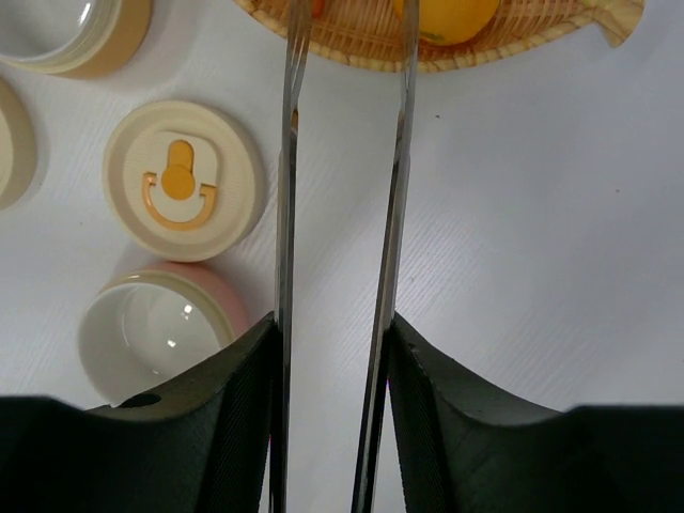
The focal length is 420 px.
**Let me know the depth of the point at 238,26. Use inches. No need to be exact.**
Estimated at 11 in.

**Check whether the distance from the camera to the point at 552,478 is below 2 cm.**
No

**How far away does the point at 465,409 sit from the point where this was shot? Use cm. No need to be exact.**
The point at 465,409 sits about 7 cm away.

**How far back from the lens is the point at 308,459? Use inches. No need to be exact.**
14 in or so.

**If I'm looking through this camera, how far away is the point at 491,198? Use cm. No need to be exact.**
Depth: 30 cm.

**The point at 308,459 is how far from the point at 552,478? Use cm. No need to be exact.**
Close to 37 cm.

